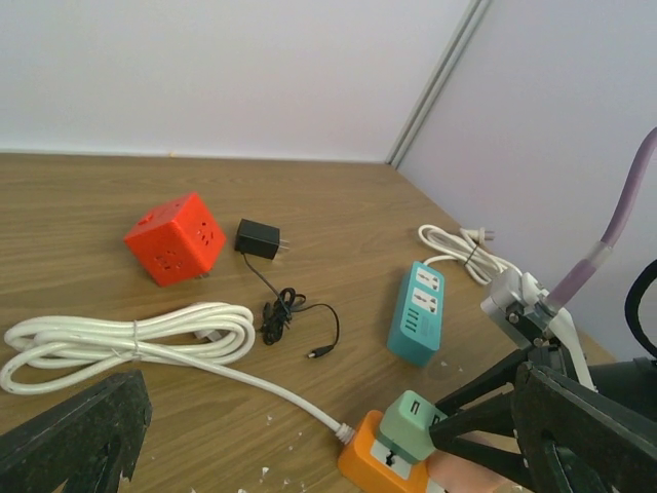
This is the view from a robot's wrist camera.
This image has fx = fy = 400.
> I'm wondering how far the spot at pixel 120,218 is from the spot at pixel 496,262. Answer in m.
approx 0.534 m
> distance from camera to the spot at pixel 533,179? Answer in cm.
74.0 cm, roughly.
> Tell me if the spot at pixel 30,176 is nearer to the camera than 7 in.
No
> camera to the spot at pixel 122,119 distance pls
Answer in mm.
It's 521 mm away.
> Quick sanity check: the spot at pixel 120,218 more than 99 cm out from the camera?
No
